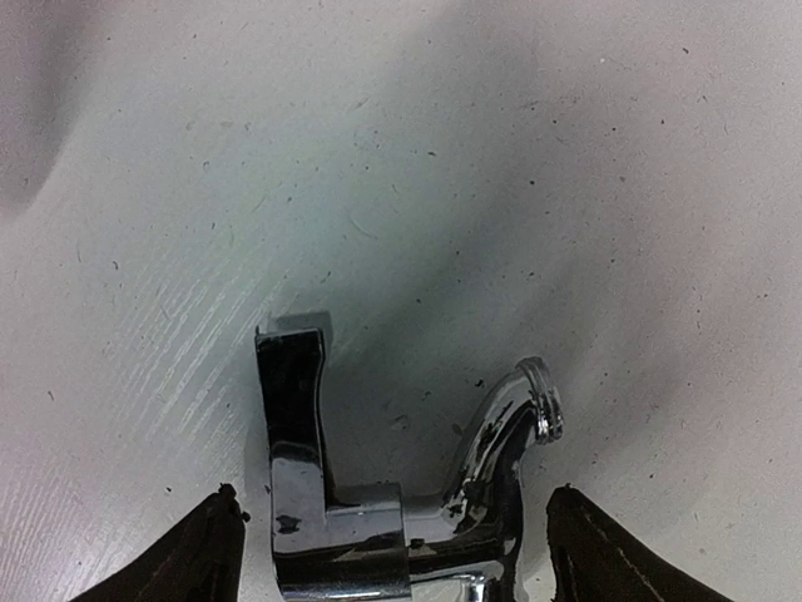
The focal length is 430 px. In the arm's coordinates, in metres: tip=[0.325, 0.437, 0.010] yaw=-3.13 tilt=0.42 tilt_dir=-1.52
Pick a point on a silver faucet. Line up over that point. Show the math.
Silver faucet: pixel (352, 544)
Going straight down, the gripper lands at: (401, 517)
Gap right in the image ≈ -0.010 m
Gap up in the image ≈ 0.002 m
Image right, in the arm's axes = (cos(yaw), sin(yaw)) = (cos(-3.13), sin(-3.13)) = (-1.000, -0.012)
Image up, in the arm's axes = (-sin(yaw), cos(yaw)) = (0.012, -1.000)
Move = gap right × image right + gap up × image up = -0.010 × (-1.000, -0.012) + 0.002 × (0.012, -1.000) = (0.010, -0.002) m
New position = tip + move = (0.325, 0.437) + (0.010, -0.002) = (0.335, 0.435) m
Length of the move = √(0.010² + (-0.002)²) = 0.010 m
Lined up before the move (within 0.02 m)? 0.010 < 0.02, so yes
